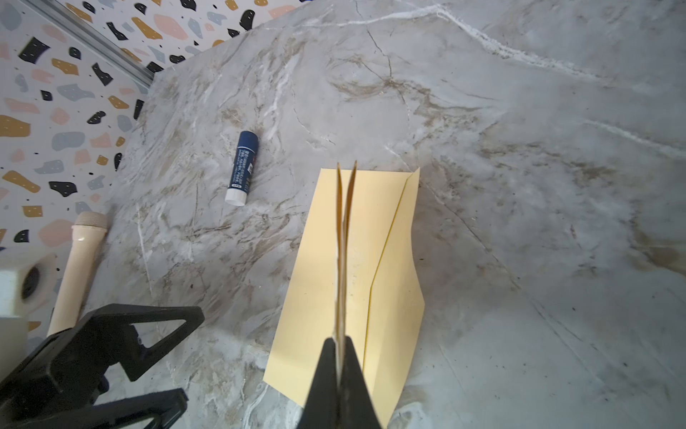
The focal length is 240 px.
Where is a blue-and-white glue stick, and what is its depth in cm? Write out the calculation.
Pixel: (241, 171)
Endpoints: (234, 205), (251, 132)
Size in the image = √((251 - 234)² + (205 - 132)²) = 75 px
True size ≈ 10.2 cm
Depth = focal length × true size / size in the image = 240 × 10.2 / 75 = 32.6 cm
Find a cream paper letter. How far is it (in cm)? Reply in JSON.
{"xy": [318, 279], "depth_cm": 24.8}
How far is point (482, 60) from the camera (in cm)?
23.9
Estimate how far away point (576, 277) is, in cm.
16.3
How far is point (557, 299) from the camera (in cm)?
16.4
